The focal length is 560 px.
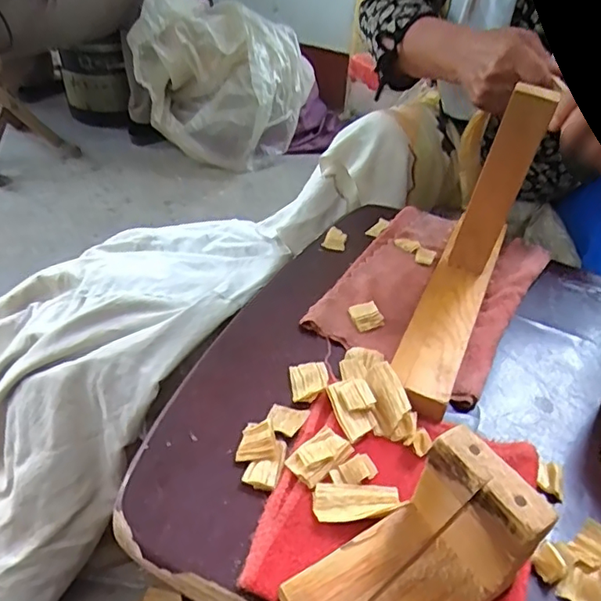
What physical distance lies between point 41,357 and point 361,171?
0.442m

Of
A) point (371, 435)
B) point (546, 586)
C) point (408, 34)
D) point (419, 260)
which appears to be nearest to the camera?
point (546, 586)

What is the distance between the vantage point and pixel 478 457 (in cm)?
26.6

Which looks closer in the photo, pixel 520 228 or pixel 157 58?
pixel 520 228

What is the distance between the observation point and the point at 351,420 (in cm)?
36.8

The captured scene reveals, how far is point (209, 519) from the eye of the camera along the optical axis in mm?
321

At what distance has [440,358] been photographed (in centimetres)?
40.3

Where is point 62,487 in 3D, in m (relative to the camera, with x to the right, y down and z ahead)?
(-0.268, 0.210, 0.627)

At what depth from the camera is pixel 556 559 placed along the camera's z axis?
0.306 m

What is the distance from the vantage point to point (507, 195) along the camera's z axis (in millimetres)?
443

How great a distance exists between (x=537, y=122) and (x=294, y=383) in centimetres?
25.8

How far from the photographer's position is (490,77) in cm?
59.3

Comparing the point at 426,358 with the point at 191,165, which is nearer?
the point at 426,358

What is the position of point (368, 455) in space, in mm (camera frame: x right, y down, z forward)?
(44, 99, 357)

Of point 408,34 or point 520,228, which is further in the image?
point 520,228

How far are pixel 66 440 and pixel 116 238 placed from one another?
39.4 cm

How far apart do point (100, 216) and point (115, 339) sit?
33.35 inches

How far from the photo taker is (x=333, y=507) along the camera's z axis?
12.77 inches

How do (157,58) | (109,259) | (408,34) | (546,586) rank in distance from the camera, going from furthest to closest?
1. (157,58)
2. (109,259)
3. (408,34)
4. (546,586)

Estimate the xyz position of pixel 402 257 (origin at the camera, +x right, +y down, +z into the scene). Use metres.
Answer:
(0.098, -0.041, 0.533)

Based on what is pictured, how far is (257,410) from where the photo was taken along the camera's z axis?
0.382 m

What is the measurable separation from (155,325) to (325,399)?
0.317 metres

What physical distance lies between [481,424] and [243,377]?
0.172 metres
